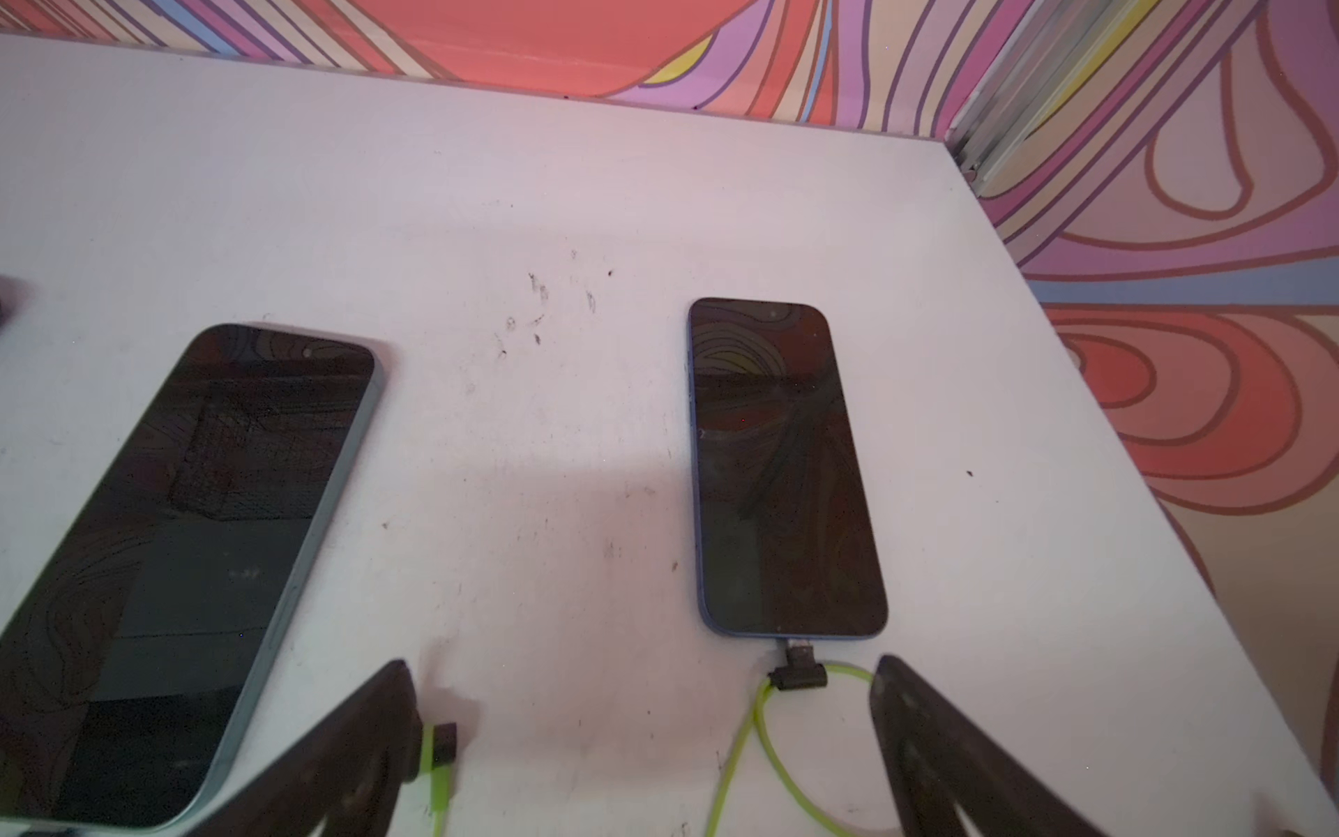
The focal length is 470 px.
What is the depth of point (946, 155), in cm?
35.2
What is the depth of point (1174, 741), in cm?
17.8
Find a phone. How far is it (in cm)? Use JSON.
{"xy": [788, 559], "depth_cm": 18.0}
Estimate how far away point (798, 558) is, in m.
0.181
